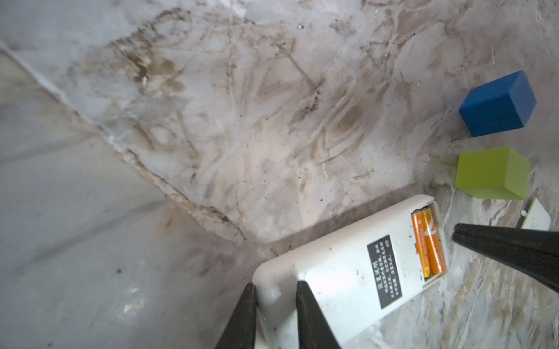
Operator: Find which of the surface at <337, 80> and the solid blue cube at <499, 104> lies farther from the camera.
(1) the surface at <337, 80>
(2) the solid blue cube at <499, 104>
Robot: 2
Operator: How far from the camera would you say the surface at <202, 298> is?
(1) 49 mm
(2) 201 mm
(3) 99 mm
Robot: 3
Operator: Please compare the surface at <318, 63> and the surface at <171, 107> and say which is nearer to the camera.
(1) the surface at <171, 107>
(2) the surface at <318, 63>
Robot: 1
Operator: Out of the lime green cube at <492, 177> and the surface at <87, 310>, which is closer in?
(1) the surface at <87, 310>
(2) the lime green cube at <492, 177>
Robot: 1
Operator: how far between the surface at <171, 107> and the solid blue cube at <499, 104>
(1) 226 mm
(2) 398 mm
Robot: 1
Operator: How far back from the lens is the surface at <137, 241>?
(1) 149 mm
(2) 90 mm
Robot: 2
Operator: What depth would a depth sensor at the camera report for the surface at <162, 134>?
(1) 94 mm
(2) 64 mm
(3) 140 mm
Robot: 1
Operator: Work out how far the lime green cube at <492, 177> is from the surface at <162, 134>.
(1) 135 mm
(2) 220 mm
Robot: 2
